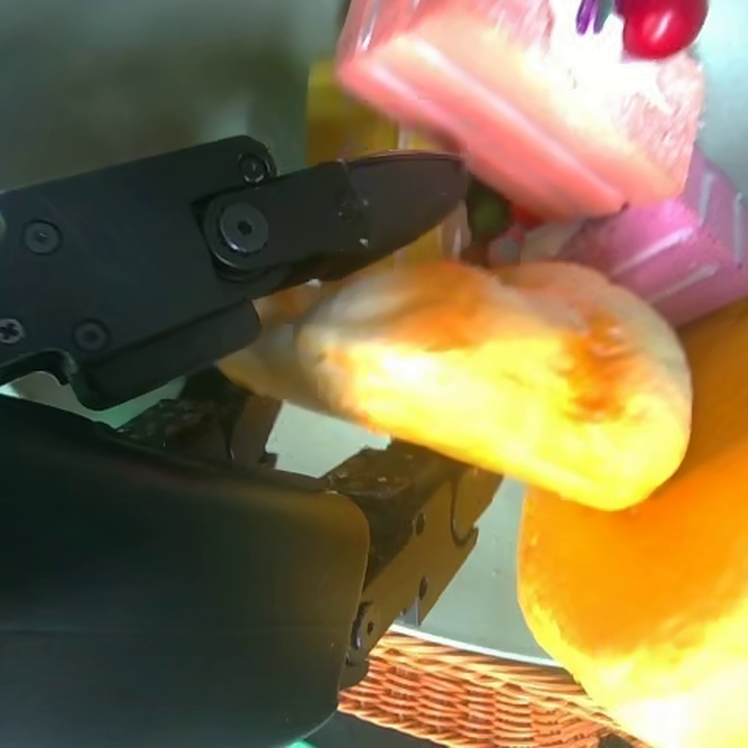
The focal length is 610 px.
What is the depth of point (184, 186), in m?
0.076
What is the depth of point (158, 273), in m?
0.074
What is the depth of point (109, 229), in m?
0.071
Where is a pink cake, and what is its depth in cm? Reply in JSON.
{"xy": [566, 108], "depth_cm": 11.3}
